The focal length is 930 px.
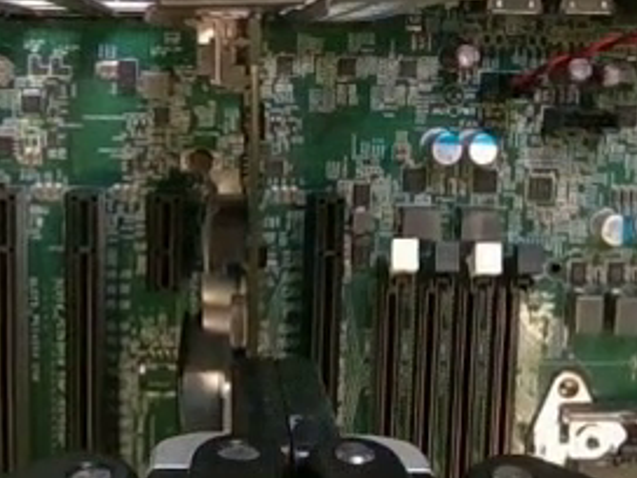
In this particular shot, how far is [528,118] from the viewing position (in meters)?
0.245

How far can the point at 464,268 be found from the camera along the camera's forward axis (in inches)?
9.43

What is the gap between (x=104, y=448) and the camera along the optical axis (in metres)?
0.244

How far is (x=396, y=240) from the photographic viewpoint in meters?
0.228

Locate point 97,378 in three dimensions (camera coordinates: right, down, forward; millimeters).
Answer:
(-57, 36, 238)

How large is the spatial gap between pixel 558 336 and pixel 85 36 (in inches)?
5.79

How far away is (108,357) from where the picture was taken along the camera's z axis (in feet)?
0.794

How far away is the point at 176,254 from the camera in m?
0.234

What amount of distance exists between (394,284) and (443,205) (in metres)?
0.027

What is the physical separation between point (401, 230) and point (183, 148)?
0.197ft

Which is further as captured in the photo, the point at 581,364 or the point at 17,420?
the point at 581,364

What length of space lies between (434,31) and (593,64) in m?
0.040

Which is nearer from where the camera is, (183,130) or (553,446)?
(183,130)

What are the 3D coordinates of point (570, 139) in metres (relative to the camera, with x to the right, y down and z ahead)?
(0.065, -0.026, 0.248)

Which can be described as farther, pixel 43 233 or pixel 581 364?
pixel 581 364

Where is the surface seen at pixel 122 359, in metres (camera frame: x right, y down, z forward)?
(-0.052, 0.032, 0.243)

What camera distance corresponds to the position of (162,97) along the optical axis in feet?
0.756

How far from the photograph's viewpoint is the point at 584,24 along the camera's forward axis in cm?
24.1

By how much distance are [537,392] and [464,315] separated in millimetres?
31

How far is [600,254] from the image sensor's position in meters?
0.255

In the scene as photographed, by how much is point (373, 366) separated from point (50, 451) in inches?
3.46
